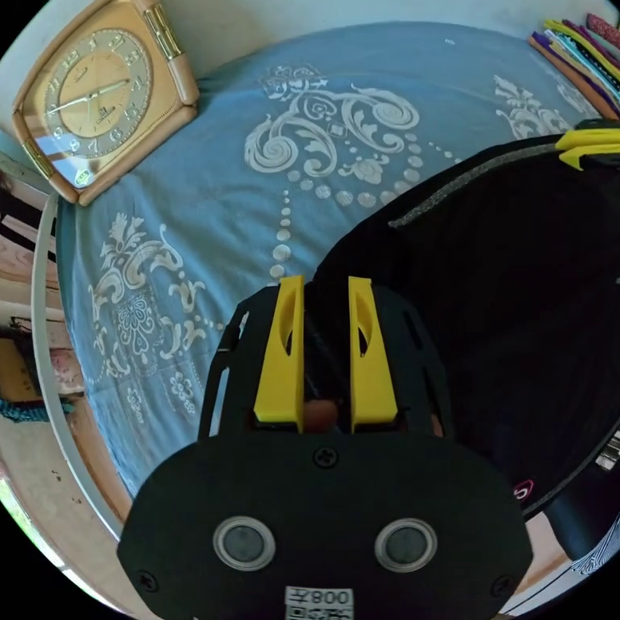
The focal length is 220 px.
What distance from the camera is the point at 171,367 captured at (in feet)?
1.14

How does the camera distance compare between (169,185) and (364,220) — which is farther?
(169,185)

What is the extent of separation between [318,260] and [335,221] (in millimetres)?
63

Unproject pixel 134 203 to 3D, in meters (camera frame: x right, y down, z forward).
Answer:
(-0.407, -0.228, 0.385)

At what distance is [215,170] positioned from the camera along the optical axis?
34.5cm

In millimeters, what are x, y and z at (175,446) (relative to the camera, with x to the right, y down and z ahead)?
(-256, 261, 341)

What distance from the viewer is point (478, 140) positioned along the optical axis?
0.839 feet

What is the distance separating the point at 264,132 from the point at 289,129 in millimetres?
49

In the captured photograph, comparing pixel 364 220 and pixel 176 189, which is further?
pixel 176 189

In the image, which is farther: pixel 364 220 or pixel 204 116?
pixel 204 116

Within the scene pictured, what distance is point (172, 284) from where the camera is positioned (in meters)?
0.35

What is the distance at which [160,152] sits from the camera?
0.38m

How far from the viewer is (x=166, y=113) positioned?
1.103ft

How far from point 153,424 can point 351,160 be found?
59.8 centimetres

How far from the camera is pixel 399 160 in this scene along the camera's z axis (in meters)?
0.29

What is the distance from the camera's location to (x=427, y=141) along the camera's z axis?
10.90 inches

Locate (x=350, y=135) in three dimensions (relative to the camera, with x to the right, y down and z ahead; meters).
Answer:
(0.064, -0.292, 0.301)

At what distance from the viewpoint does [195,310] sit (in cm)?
33.9

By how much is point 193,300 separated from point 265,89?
47.0 centimetres

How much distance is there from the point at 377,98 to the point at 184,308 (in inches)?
20.54

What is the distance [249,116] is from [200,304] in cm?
38.2
